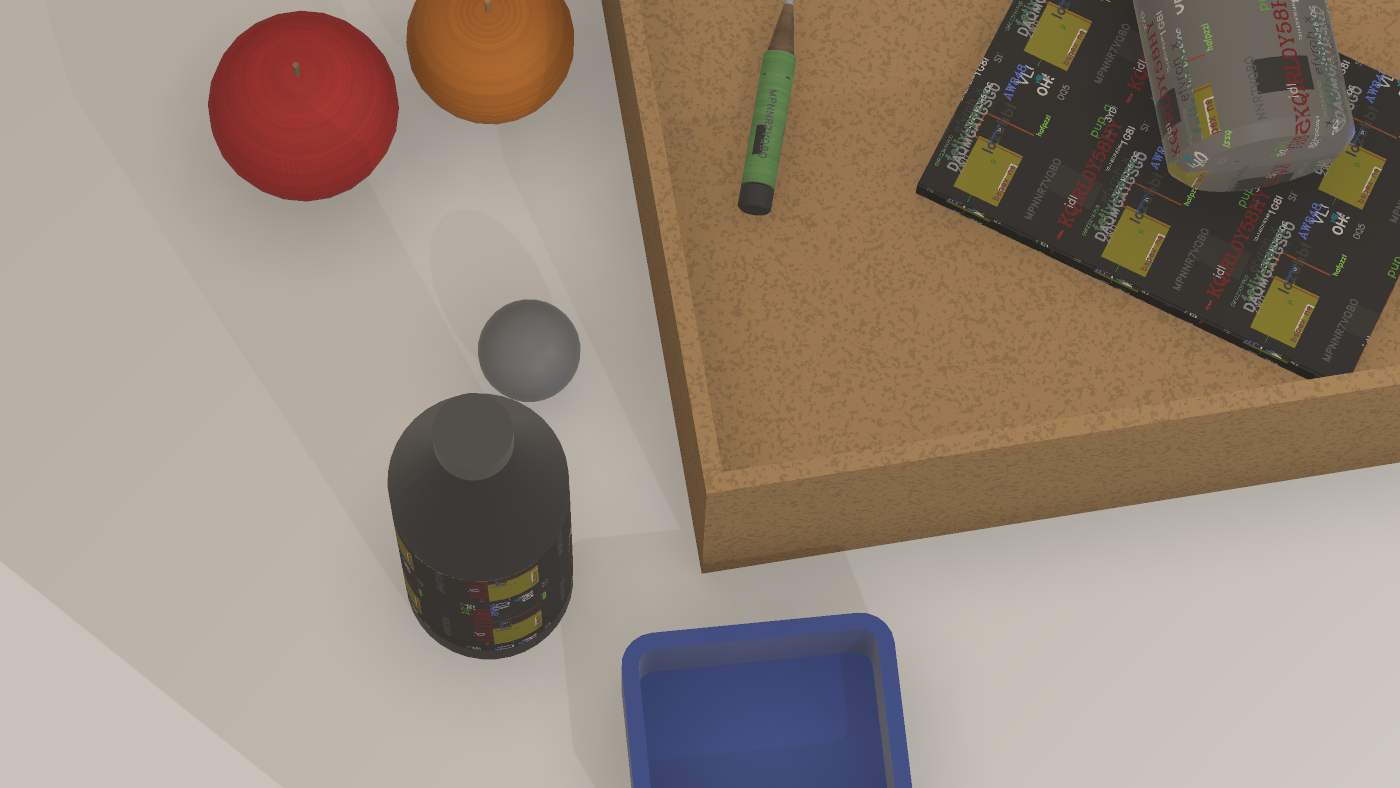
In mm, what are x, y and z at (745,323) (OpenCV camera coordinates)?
(19, -30, 1848)

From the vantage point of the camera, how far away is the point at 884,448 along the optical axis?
1.711m

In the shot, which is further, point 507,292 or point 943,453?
point 507,292

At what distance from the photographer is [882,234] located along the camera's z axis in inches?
73.27

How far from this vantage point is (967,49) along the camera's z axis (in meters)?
1.887

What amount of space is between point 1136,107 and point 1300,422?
0.186m

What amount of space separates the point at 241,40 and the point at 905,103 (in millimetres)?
286

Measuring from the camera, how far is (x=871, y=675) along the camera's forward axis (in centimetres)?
180.4

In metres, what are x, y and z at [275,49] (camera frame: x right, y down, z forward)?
(-0.175, -0.142, 1.809)

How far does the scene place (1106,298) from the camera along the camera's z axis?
1.854 metres

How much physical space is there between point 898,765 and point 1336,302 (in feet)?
0.921

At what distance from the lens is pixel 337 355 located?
184.4cm

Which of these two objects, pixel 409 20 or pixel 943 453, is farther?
pixel 409 20

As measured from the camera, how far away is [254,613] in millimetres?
1810

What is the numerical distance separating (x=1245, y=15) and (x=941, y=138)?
0.146 m

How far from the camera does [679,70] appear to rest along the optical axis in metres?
1.882
